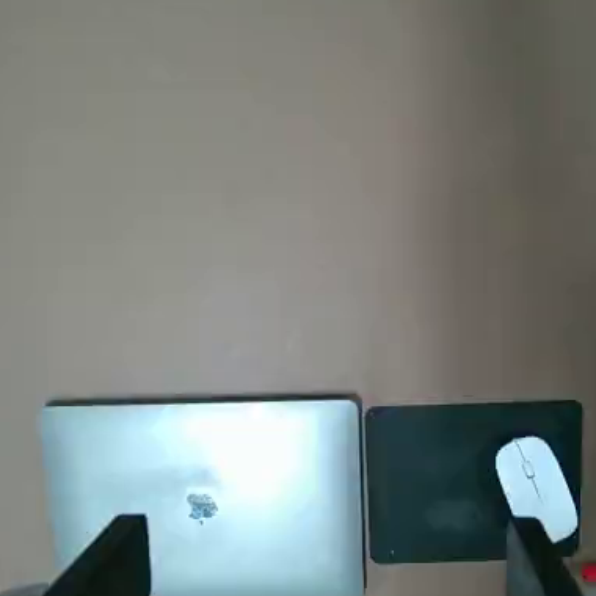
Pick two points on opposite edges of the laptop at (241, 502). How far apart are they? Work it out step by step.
True size: about 30.4 cm
Edges: (50, 505), (360, 501)
Apparent size = sqrt((360 - 50)^2 + (505 - 501)^2) = 310 px
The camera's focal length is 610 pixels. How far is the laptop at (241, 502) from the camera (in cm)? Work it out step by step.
Depth = focal length * true size / apparent size = 610 * 30.4 / 310 = 59.8 cm
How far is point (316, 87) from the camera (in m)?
0.538
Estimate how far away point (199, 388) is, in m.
0.581
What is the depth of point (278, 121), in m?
0.542
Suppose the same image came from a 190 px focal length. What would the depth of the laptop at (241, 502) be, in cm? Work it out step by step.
Depth = focal length * true size / apparent size = 190 * 30.4 / 310 = 18.6 cm
